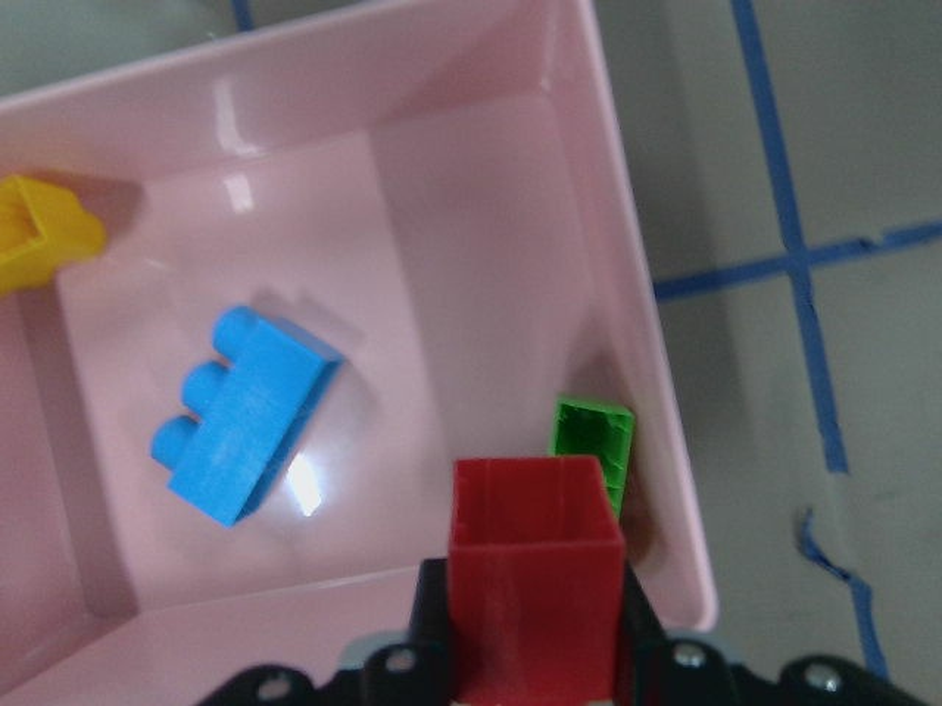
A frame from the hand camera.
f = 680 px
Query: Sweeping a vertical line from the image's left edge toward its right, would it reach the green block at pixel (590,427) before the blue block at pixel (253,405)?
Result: no
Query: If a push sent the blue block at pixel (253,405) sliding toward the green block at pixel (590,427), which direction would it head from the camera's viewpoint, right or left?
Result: right
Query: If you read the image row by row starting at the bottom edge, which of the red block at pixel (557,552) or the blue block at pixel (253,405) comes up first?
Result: the red block
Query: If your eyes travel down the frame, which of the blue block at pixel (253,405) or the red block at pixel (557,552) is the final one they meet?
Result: the red block
